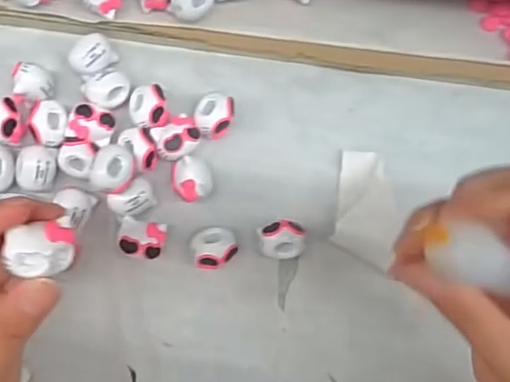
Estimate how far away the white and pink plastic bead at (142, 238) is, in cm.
29.2
